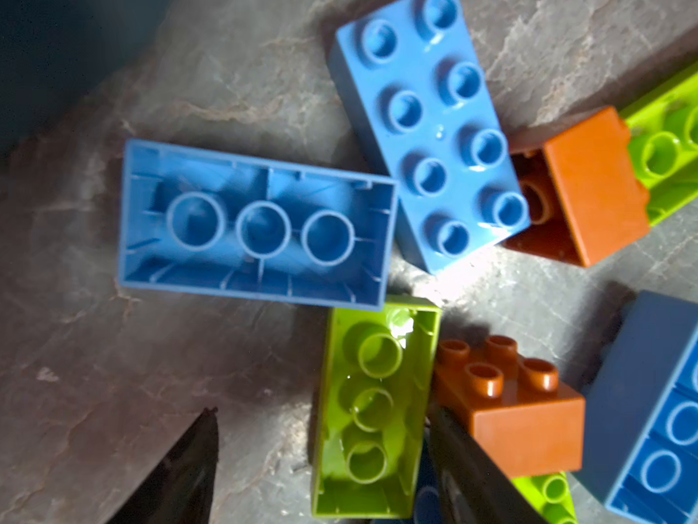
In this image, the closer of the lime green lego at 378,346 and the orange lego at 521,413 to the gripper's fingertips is the lime green lego.
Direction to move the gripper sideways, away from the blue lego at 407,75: left.
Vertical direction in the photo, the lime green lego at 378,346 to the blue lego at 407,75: up.
